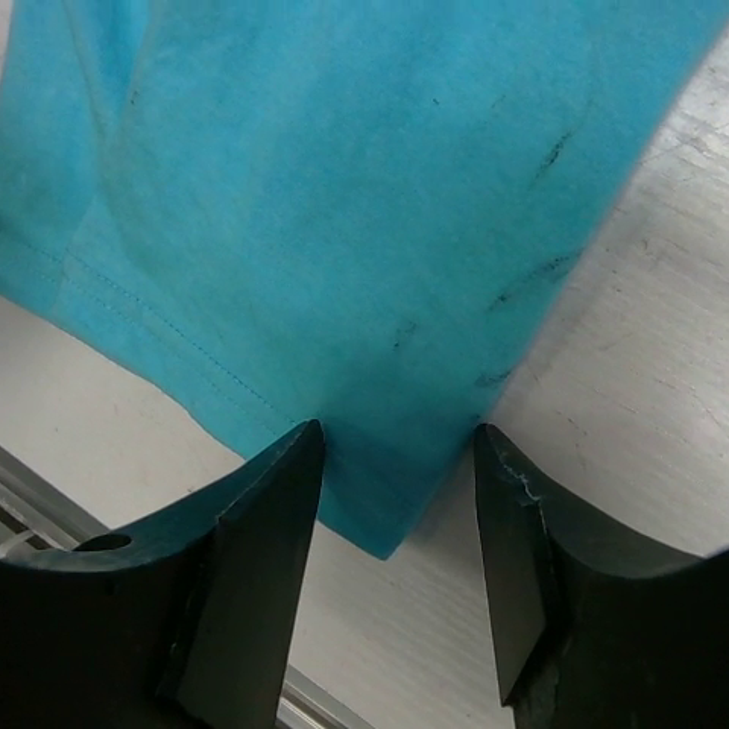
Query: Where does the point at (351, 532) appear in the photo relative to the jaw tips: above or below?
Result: below
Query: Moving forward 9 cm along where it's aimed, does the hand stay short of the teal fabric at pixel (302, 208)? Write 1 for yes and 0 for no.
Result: 0
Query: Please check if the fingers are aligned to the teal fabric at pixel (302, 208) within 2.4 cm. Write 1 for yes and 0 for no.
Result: 0
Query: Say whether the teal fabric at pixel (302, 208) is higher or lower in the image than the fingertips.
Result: higher
